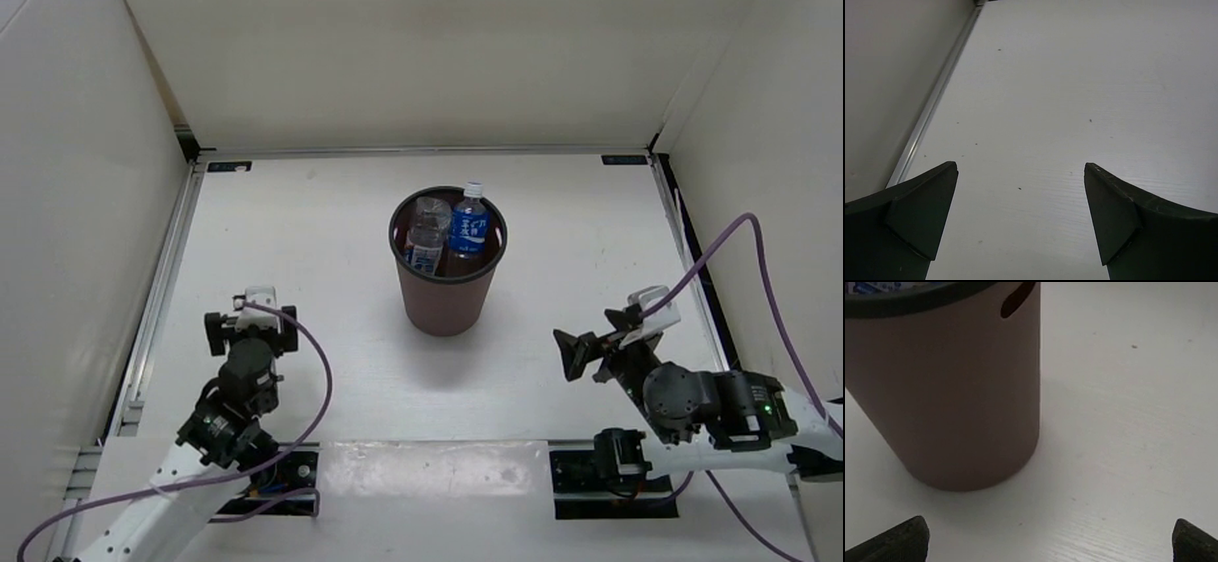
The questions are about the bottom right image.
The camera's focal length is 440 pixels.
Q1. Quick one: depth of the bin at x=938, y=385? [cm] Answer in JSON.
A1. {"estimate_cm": 29.9}

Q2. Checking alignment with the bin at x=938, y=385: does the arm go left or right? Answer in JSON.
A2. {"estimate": "left"}

